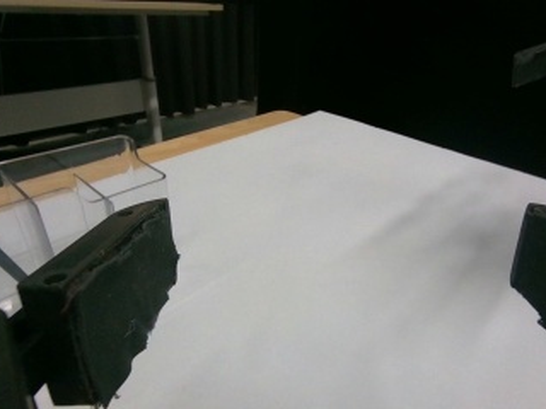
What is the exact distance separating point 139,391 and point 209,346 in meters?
0.048

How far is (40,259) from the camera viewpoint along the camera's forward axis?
24.0cm

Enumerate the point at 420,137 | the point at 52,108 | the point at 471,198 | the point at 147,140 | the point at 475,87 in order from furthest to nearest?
the point at 147,140 > the point at 52,108 > the point at 420,137 > the point at 475,87 > the point at 471,198

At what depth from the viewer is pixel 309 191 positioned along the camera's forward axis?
0.449 m

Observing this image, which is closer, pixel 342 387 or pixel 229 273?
pixel 342 387

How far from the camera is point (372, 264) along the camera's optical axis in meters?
0.334

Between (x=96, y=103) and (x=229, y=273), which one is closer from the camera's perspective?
(x=229, y=273)

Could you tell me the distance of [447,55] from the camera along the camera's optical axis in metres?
1.143

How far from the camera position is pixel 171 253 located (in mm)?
96

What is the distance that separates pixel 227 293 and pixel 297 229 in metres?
0.111

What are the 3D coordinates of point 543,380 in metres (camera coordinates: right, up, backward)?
(0.184, -0.121, -0.234)

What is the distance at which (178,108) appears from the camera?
2.448 m

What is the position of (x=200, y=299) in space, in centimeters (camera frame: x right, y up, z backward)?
(-5.5, -7.4, -29.4)

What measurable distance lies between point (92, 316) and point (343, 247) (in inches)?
12.10

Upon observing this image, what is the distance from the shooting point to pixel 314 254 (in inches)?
13.55

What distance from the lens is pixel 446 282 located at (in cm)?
31.7

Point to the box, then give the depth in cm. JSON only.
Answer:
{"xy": [50, 200], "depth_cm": 22.8}

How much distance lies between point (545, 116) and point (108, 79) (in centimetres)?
190.7
